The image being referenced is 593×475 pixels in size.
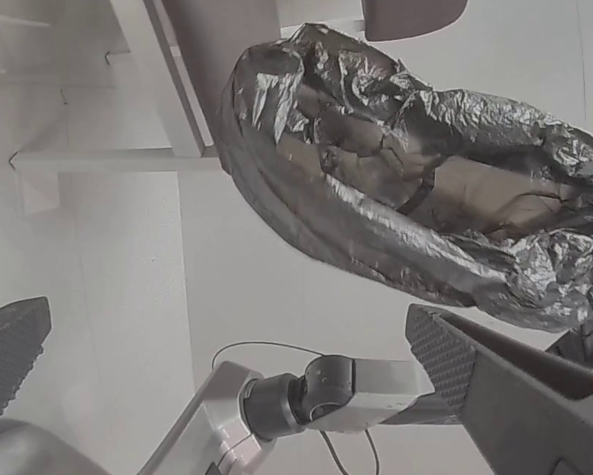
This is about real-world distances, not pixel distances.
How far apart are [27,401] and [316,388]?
59.6cm

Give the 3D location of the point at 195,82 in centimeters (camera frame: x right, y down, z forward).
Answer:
(-9.8, -15.0, 34.5)

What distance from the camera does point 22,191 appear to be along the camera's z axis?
0.590 meters

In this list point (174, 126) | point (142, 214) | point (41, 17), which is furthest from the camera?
point (142, 214)

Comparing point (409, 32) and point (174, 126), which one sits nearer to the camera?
point (174, 126)

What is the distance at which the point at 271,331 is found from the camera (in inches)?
51.70

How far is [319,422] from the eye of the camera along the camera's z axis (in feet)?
1.591

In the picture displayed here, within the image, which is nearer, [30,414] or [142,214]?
[30,414]

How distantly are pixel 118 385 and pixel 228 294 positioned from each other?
1.510 feet

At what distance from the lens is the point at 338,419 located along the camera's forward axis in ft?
1.562

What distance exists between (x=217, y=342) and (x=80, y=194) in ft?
2.643

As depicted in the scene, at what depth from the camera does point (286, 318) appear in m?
1.284

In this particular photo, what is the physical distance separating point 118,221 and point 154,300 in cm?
31.3

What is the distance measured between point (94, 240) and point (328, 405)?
0.639 m

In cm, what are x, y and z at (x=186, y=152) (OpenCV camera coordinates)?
(-13.9, -10.5, 46.7)

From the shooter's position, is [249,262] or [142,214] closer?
[142,214]

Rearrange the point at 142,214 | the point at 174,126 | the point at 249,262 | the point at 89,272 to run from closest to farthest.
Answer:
the point at 174,126 → the point at 89,272 → the point at 142,214 → the point at 249,262

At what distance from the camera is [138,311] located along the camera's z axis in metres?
1.051

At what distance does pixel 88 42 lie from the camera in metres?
0.686

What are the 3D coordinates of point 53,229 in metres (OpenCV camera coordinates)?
(-0.484, 0.008, 0.688)

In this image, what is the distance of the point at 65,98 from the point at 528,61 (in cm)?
112.4

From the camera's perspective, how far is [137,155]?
490mm

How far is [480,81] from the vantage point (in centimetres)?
91.1
